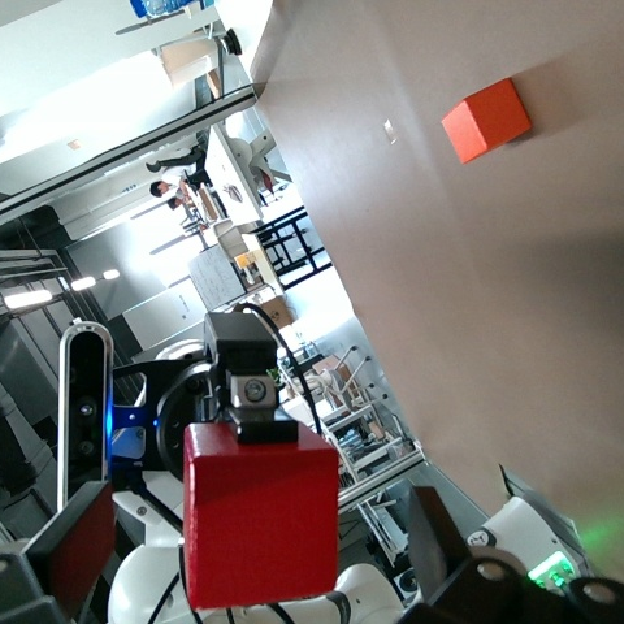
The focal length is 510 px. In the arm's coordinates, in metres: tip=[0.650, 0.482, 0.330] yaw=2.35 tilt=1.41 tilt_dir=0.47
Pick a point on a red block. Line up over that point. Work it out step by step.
Red block: pixel (488, 117)
Where the gripper would land: right of the image
Gap right in the image ≈ -0.166 m
Gap up in the image ≈ -0.205 m
Image right, in the arm's axes = (cos(yaw), sin(yaw)) = (cos(2.35), sin(2.35)) = (-0.703, 0.711)
Image up, in the arm's axes = (-sin(yaw), cos(yaw)) = (-0.711, -0.703)
Move = gap right × image right + gap up × image up = -0.166 × (-0.703, 0.711) + (-0.205) × (-0.711, -0.703) = (0.262, 0.026) m
New position = tip + move = (0.650, 0.482) + (0.262, 0.026) = (0.912, 0.508) m
Distance to move = √(0.262² + 0.026²) = 0.263 m
Lined up already (within 0.02 m)? 0.263 ≥ 0.02, so no
